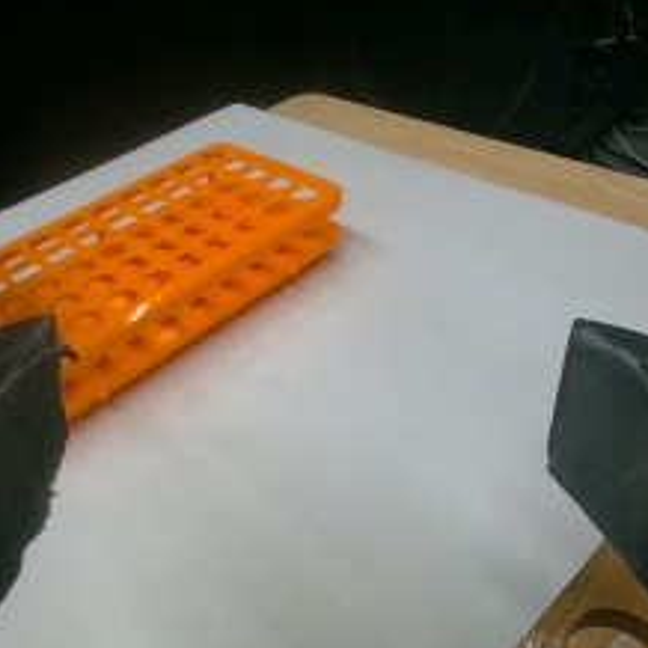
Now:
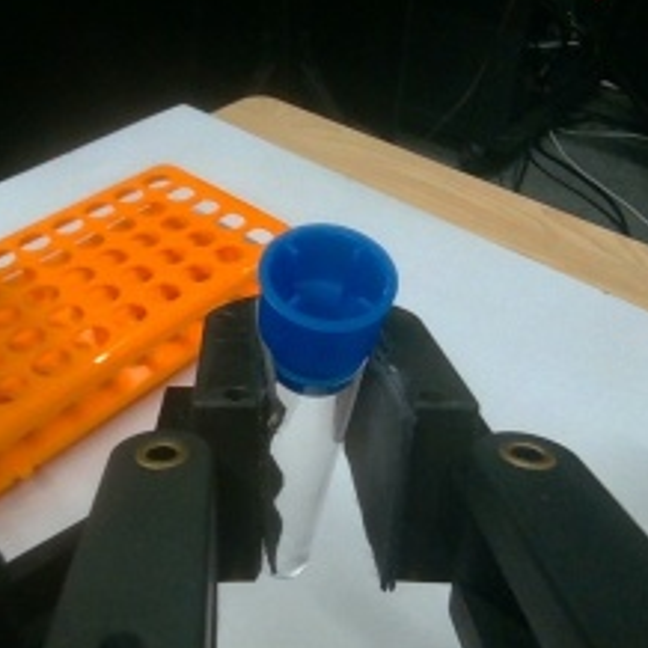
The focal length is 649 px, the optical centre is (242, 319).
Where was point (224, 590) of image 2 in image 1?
[280, 487]
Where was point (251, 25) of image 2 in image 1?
[302, 47]
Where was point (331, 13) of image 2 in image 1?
[380, 28]
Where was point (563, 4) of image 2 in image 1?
[618, 1]
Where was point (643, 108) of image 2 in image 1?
out of view
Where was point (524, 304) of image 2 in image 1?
[565, 245]
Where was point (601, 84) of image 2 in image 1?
out of view
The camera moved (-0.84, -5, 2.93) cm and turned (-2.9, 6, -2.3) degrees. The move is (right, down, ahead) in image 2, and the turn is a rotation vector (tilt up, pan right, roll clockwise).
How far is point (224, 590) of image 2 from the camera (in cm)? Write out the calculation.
In image 1: (280, 487)
Lens distortion: small
Without the rotation = (280, 487) rotated by (2.9, -6, 2.3) degrees = (206, 452)
Parallax in y = 452 - 590 = -138 px
Pixels from centre = 452 - 319 = 133 px
Depth = (focal length * move down - pixels from centre * move ahead) / parallax = (649 * (-5) - 133 * 2.93) / (-138) = (-3245 - 389.69) / (-138) = -3634.69 / (-138) = 26.3 cm
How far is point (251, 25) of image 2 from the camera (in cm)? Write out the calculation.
In image 1: (302, 47)
Lens distortion: small
Without the rotation = (302, 47) rotated by (2.9, -6, 2.3) degrees = (246, 10)
Parallax in y = 10 - 25 = -15 px
Pixels from centre = 10 - 319 = -309 px
Depth = (focal length * move down - pixels from centre * move ahead) / parallax = (649 * (-5) - (-309) * 2.93) / (-15) = (-3245 - (-905.37)) / (-15) = -2339.63 / (-15) = 156.0 cm
